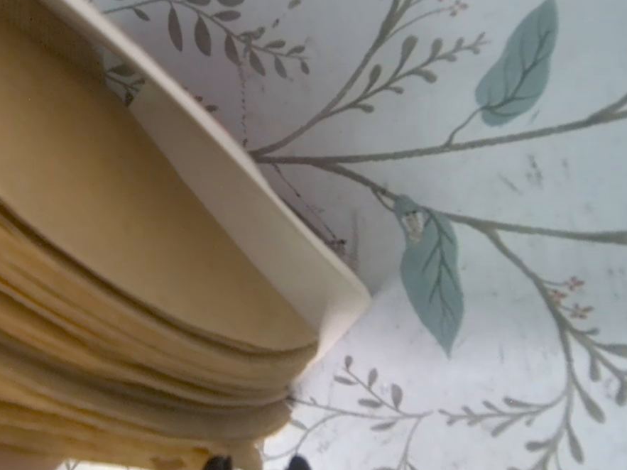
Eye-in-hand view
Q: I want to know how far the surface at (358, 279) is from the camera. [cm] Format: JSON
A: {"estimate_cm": 13.5}
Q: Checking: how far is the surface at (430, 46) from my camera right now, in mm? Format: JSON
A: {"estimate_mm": 129}
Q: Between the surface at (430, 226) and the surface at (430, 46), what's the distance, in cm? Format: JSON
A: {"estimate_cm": 4.5}
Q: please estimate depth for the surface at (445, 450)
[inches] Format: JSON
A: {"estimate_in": 5.4}
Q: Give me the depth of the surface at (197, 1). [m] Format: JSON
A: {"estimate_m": 0.136}
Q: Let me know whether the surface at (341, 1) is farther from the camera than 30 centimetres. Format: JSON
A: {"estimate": false}
